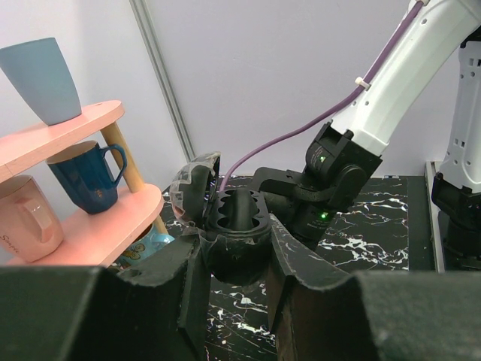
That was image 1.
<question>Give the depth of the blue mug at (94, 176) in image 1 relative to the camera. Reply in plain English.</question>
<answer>478 mm, roughly.</answer>
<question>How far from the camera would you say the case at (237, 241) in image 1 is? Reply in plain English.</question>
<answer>Around 100 mm.</answer>
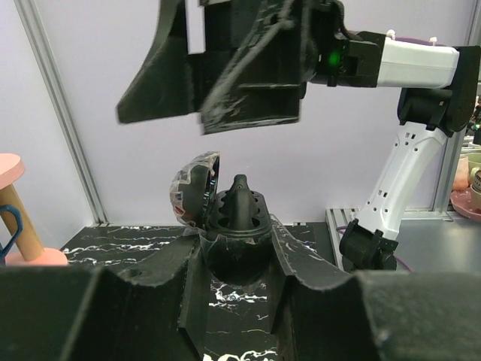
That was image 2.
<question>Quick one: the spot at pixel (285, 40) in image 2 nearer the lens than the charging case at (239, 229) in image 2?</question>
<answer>No</answer>
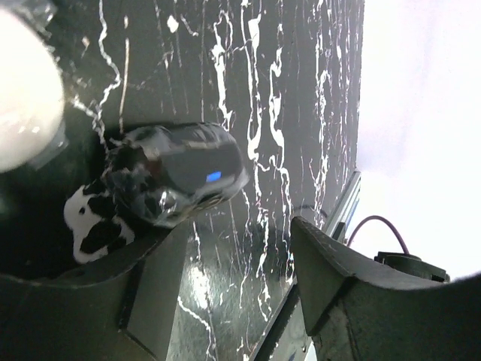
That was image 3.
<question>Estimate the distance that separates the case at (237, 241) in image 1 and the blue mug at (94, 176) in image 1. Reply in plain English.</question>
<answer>About 449 mm, straight-line.</answer>
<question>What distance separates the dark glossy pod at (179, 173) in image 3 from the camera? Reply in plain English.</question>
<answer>Around 107 mm.</answer>
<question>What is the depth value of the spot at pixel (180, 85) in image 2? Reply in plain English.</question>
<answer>About 241 mm.</answer>
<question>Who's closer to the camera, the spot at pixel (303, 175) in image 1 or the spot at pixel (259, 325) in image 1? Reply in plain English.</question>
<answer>The spot at pixel (303, 175) in image 1 sits closer.</answer>
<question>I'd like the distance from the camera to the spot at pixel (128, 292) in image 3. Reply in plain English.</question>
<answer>70 mm or so.</answer>
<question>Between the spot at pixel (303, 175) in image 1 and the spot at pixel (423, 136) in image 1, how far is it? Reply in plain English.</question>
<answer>Around 511 mm.</answer>
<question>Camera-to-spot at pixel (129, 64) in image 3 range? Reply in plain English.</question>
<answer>The camera is 115 mm from the spot at pixel (129, 64) in image 3.</answer>
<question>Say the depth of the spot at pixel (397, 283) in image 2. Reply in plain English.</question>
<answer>33 mm from the camera.</answer>
